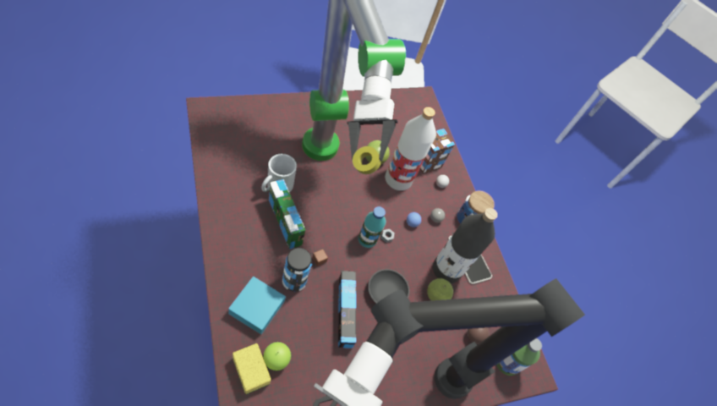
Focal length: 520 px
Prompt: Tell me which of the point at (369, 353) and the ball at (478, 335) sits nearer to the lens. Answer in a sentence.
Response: In this photo, of the point at (369, 353) and the ball at (478, 335), the one closer to the camera is the point at (369, 353).

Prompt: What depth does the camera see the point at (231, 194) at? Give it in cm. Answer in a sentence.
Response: The distance from the camera to the point at (231, 194) comes out to 147 cm.

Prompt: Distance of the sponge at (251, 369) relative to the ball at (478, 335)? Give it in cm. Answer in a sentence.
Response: Measured point to point, the ball at (478, 335) and the sponge at (251, 369) are 57 cm apart.

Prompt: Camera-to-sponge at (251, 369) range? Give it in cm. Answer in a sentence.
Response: The distance from the camera to the sponge at (251, 369) comes out to 119 cm.

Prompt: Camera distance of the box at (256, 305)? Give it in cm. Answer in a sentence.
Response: Looking through the camera, the box at (256, 305) is about 128 cm away.

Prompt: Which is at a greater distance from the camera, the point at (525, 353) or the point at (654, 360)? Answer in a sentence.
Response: Of the point at (525, 353) and the point at (654, 360), the one sitting further away is the point at (654, 360).

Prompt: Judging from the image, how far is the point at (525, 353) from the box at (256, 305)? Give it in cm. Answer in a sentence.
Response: A straight line from the point at (525, 353) to the box at (256, 305) would be 66 cm long.

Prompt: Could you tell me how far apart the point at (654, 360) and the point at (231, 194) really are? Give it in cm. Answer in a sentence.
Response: Going straight from the point at (654, 360) to the point at (231, 194) covers 209 cm.

